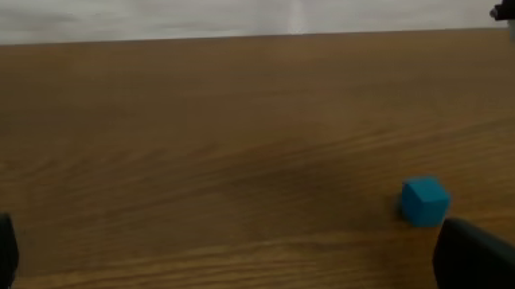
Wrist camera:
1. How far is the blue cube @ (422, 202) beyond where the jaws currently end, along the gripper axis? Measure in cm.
~19.7 cm
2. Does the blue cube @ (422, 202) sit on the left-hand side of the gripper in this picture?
nope
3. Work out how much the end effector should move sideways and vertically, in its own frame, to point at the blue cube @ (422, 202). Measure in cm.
14.4 cm right, then 15.8 cm down
